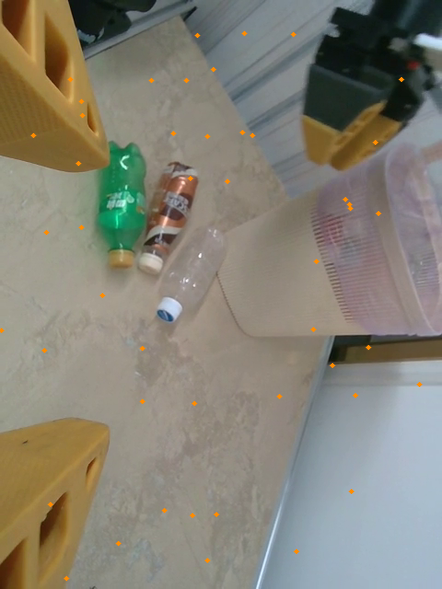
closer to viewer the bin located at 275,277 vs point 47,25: point 47,25
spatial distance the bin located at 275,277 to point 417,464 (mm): 429
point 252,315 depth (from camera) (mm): 616
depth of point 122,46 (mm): 559
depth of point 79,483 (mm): 74
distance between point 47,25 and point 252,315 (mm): 563
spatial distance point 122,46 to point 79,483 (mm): 655
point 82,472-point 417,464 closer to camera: point 82,472
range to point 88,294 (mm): 447
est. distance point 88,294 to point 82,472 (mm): 397
